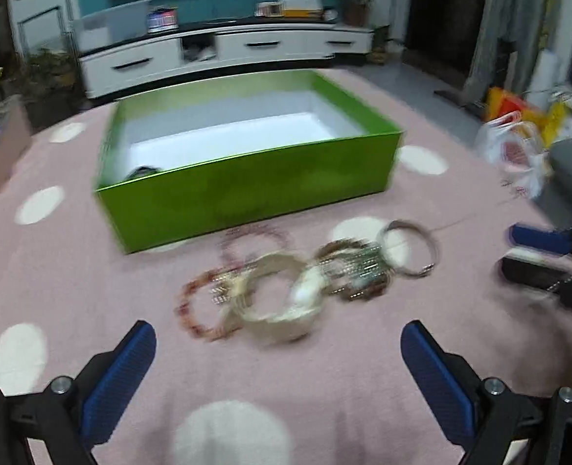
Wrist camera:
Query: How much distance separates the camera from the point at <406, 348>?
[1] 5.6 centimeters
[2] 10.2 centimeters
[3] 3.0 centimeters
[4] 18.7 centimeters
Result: 2
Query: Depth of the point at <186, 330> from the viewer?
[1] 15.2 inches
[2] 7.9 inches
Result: 2
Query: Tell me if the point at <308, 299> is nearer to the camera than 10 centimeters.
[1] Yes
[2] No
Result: 2
